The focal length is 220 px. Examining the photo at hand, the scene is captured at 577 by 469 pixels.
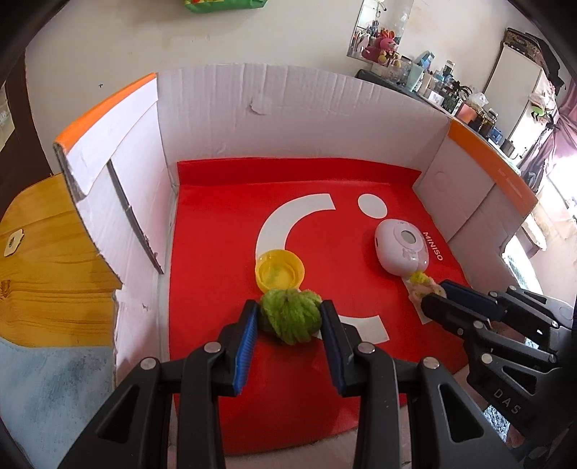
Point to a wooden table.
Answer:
(43, 259)

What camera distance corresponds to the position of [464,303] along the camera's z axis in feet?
0.398

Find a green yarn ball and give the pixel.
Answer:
(291, 315)

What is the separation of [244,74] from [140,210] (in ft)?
0.373

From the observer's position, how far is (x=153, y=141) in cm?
11.6

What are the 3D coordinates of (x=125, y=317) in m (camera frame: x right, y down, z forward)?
(-0.073, 0.030, 0.076)

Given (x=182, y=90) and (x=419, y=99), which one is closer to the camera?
(x=182, y=90)

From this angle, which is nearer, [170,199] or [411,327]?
[411,327]

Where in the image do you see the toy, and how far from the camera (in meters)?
(420,285), 0.141 meters

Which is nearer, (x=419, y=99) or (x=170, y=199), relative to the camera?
(x=170, y=199)

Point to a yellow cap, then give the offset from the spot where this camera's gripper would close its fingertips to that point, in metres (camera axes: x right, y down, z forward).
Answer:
(279,271), offset (-0.006, -0.021, 0.010)

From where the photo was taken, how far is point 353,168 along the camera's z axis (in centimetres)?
20.3

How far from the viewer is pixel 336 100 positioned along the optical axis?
0.482 feet

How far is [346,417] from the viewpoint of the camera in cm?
9.5

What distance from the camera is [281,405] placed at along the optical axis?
0.097 meters

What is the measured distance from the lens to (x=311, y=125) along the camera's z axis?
162 millimetres

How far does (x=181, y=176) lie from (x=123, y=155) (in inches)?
3.66

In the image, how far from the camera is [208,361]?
0.226ft

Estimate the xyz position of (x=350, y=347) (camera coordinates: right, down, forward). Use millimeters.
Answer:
(24, 38, 79)

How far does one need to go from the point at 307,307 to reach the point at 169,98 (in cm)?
16.4

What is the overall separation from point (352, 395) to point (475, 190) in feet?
0.704
